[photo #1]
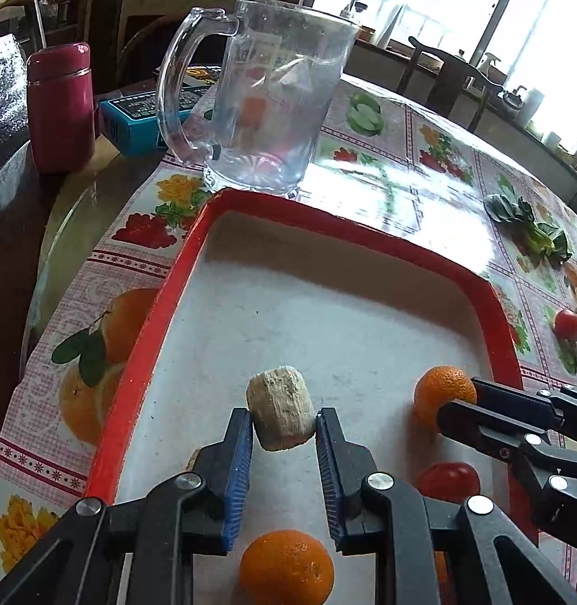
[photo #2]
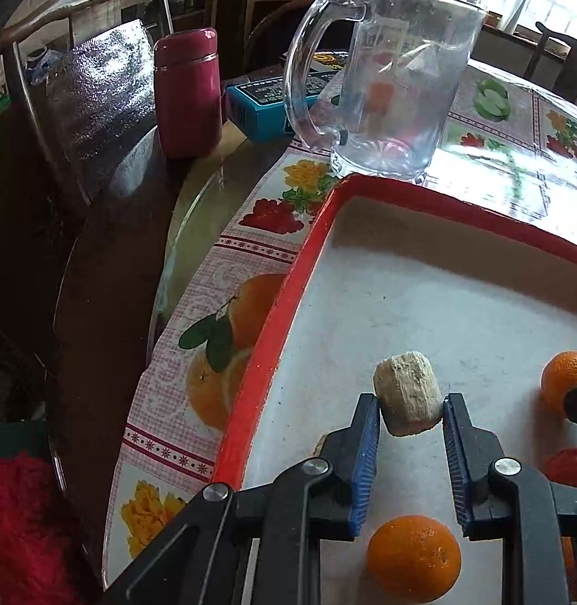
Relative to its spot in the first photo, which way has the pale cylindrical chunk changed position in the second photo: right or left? right
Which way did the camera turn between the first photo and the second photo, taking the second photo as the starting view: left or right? right
